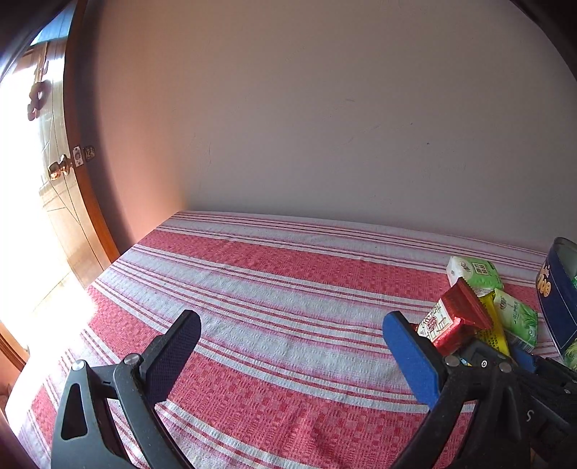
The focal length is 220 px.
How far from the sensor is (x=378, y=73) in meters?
0.20

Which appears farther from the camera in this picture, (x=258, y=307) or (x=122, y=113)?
(x=122, y=113)

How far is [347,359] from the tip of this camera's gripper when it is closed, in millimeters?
83

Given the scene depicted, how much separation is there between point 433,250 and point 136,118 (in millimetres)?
639

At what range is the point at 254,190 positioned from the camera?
370 millimetres

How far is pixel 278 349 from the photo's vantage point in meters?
0.18

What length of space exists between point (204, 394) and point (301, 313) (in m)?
0.12

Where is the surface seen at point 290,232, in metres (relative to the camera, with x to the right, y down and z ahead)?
(0.001, -0.023, 0.332)

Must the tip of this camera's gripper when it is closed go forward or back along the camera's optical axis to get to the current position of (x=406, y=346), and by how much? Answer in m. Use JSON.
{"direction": "back", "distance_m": 0.052}

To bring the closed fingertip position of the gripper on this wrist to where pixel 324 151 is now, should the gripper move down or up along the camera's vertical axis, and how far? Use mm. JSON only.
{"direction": "up", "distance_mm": 173}

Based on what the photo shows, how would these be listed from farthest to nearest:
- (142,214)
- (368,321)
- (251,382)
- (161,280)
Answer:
(142,214) → (161,280) → (368,321) → (251,382)

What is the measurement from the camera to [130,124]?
367mm

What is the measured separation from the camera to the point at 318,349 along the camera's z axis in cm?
17.6

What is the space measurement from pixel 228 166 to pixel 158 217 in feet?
0.89

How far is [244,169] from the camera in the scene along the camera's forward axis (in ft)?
1.16

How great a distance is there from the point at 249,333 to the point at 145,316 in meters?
0.14

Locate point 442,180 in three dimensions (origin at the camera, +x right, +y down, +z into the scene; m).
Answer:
(0.220, -0.096, 0.253)

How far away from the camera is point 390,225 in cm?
32.2

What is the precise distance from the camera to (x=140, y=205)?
0.49m

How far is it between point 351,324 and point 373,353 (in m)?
0.04

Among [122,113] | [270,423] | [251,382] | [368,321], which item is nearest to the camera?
[270,423]

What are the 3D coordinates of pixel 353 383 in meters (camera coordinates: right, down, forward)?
(0.050, 0.107, 0.147)

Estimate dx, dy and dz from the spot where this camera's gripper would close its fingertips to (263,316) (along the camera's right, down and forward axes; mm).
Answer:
(-26, 33, 80)

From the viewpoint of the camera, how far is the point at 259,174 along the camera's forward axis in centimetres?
35.0

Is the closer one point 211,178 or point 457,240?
point 457,240

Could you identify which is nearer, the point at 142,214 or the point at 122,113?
the point at 122,113

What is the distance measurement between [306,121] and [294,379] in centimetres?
31.1
